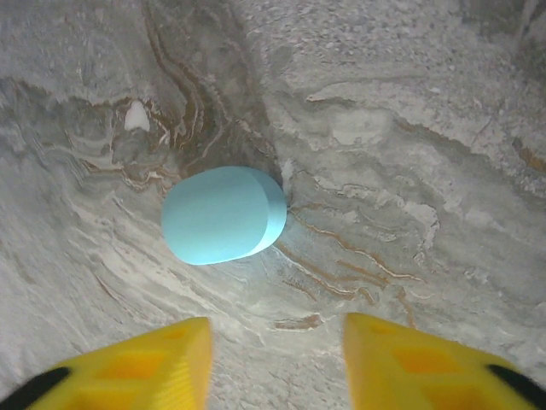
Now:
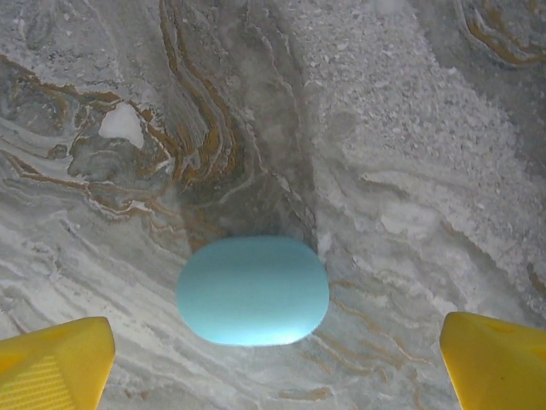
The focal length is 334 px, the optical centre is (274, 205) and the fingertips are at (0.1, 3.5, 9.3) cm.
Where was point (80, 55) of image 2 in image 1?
[109, 78]
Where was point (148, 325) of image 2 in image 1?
[171, 270]
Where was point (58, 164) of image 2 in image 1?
[106, 158]
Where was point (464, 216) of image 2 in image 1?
[419, 106]
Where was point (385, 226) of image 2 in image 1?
[338, 140]
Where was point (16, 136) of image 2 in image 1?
[84, 146]
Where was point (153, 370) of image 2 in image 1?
[180, 309]
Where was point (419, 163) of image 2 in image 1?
[358, 68]
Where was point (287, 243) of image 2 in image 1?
[233, 170]
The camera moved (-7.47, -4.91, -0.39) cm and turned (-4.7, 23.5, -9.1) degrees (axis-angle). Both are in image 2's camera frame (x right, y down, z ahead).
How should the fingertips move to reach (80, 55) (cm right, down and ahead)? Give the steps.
In image 1: (109, 78)
Lens distortion: small
Corrected for the turn = (109, 78) rotated by (4.7, -23.5, 9.1) degrees = (-96, -60)
Shift in x = -96 - 80 = -176 px
Pixels from centre = -96 - 274 = -370 px
Depth = (focal length * move right - pixels from centre * move ahead) / shift = (334 * (-7.47) - (-370) * (-0.39)) / (-176) = (-2494.98 - 144.3) / (-176) = -2639.28 / (-176) = 15.0 cm
Right of the camera = (x - centre x) * depth / focal length = (80 - 274) * 15.0 / 334 = -8.7 cm
Down from the camera = (y - centre y) * depth / focal length = (55 - 205) * 15.0 / 334 = -6.7 cm
From the fingertips = (right, down, depth) - fingertips = (-8.7, -6.7, 15.0) - (0.1, 3.5, 9.3) = (-8.8, -10.2, 5.7) cm
Between the fingers? no
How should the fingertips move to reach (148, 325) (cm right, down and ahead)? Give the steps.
In image 1: (171, 270)
Lens distortion: small
Corrected for the turn = (171, 270) rotated by (4.7, -23.5, 9.1) degrees = (-20, 221)
Shift in x = -20 - 148 = -168 px
Pixels from centre = -20 - 274 = -294 px
Depth = (focal length * move right - pixels from centre * move ahead) / shift = (334 * (-7.47) - (-294) * (-0.39)) / (-168) = (-2494.98 - 114.66) / (-168) = -2609.64 / (-168) = 15.5 cm
Right of the camera = (x - centre x) * depth / focal length = (148 - 274) * 15.5 / 334 = -5.8 cm
Down from the camera = (y - centre y) * depth / focal length = (325 - 205) * 15.5 / 334 = 5.6 cm
From the fingertips = (right, down, depth) - fingertips = (-5.8, 5.6, 15.5) - (0.1, 3.5, 9.3) = (-5.9, 2.1, 6.2) cm
Between the fingers? no
